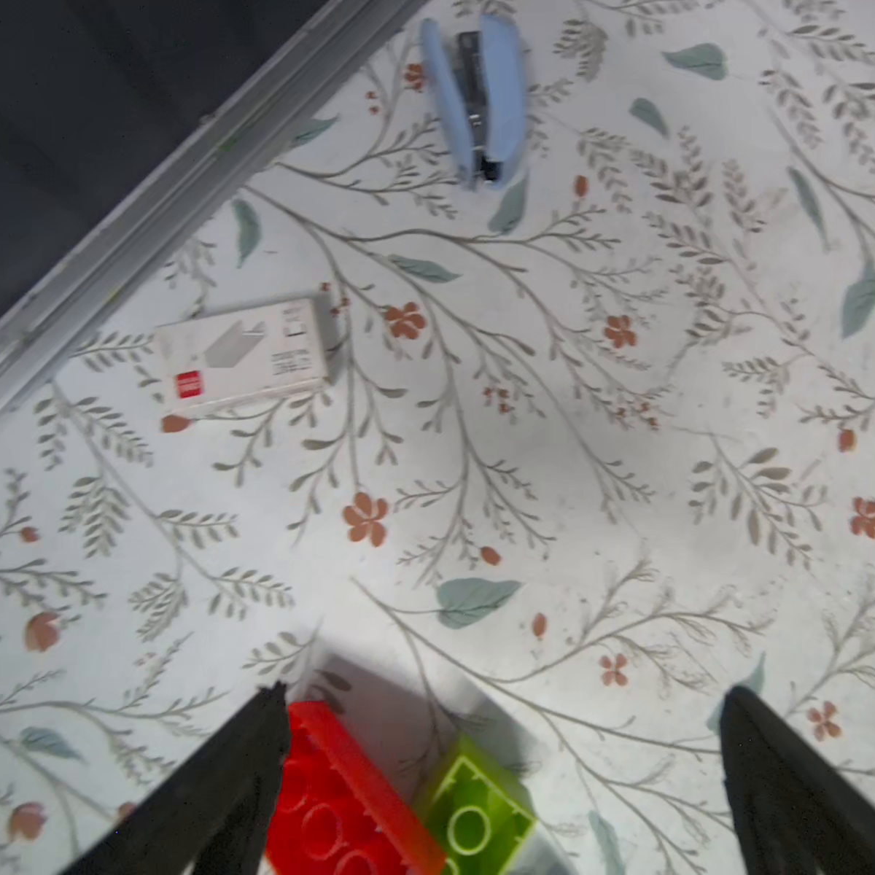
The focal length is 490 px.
Query: If the red lego at (345, 827) tows the pale-blue stapler behind it, which way is the pair heading in the image, left or right? Format: JSON
Result: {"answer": "left"}
Query: If the red lego at (345, 827) were pushed straight toward the pale-blue stapler, which way would it move from the camera's view, left or right? Format: JSON
Result: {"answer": "right"}
